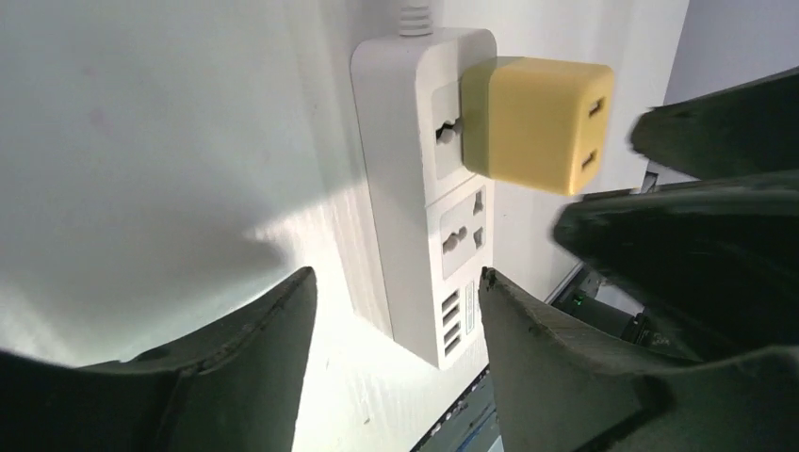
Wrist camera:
1. Counting everything to the gripper's left as seen by the camera, is the plug @ (x=536, y=101) one of the things counted?
No
2. If you cropped rows off the bottom of the photo one at a time, which of the white power strip @ (x=431, y=197) or the plug @ (x=536, y=101) would disappear first?
The white power strip
